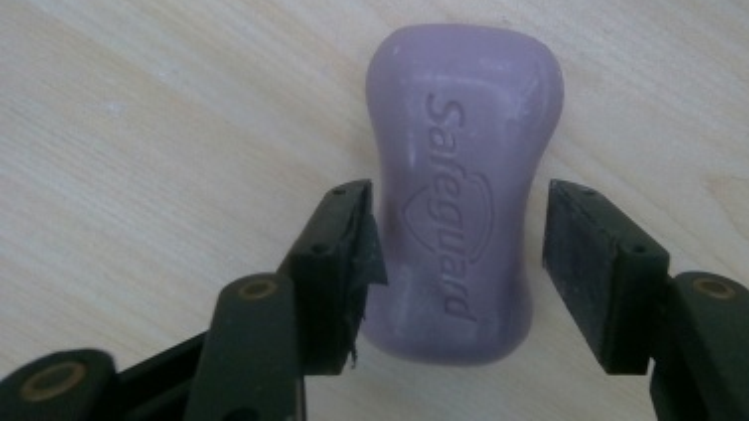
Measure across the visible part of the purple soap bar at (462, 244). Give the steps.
Actual size ≈ 8.9 cm
Edges: (461, 364), (464, 26)
Apparent size = sqrt((464 - 461)^2 + (364 - 26)^2) = 338 px
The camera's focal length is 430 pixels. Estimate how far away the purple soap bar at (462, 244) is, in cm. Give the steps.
Depth = focal length * actual size / apparent size = 430 * 8.9 / 338 = 11.3 cm
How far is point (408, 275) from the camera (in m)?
0.099
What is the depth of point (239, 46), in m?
0.134
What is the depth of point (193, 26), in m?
0.133
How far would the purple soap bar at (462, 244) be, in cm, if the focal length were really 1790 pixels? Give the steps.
Depth = focal length * actual size / apparent size = 1790 * 8.9 / 338 = 47.1 cm
